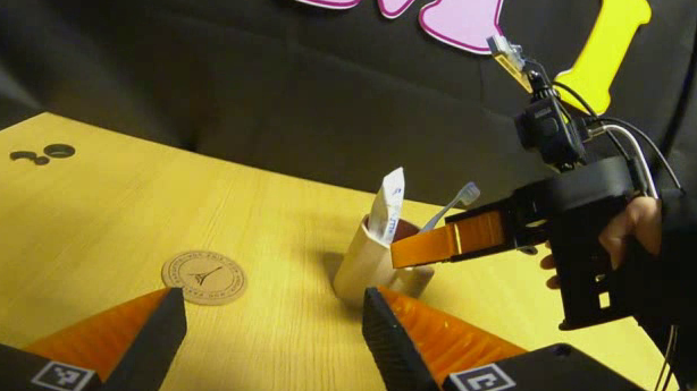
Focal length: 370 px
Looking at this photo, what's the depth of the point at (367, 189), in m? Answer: Approximately 0.66m.
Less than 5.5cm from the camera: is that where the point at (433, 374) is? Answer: No.
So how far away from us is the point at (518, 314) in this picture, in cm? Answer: Approximately 46cm.
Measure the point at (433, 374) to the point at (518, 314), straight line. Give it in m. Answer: Approximately 0.45m.
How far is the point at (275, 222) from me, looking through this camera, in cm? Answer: Approximately 49cm.
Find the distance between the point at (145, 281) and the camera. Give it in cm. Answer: Approximately 32cm.
